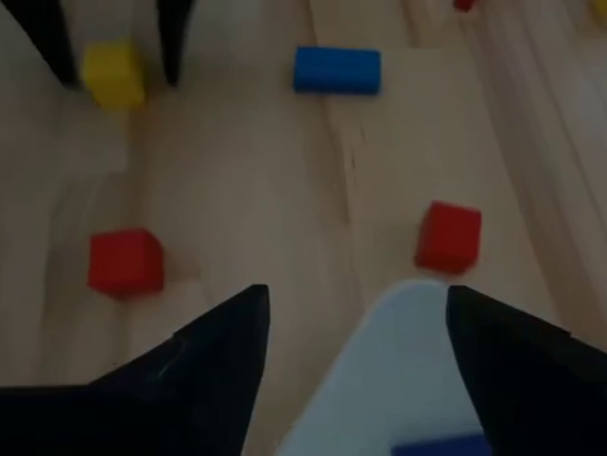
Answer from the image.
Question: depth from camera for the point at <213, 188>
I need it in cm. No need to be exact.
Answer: That's 27 cm.

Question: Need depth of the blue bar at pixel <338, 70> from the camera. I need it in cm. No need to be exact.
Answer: The depth is 28 cm.

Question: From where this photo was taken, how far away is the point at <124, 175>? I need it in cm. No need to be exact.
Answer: Its depth is about 27 cm.

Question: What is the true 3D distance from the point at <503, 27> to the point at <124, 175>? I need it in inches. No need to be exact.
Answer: roughly 12 in

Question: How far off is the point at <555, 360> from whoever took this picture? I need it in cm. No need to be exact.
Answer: That's 6 cm.

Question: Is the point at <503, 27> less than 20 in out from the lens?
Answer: Yes.

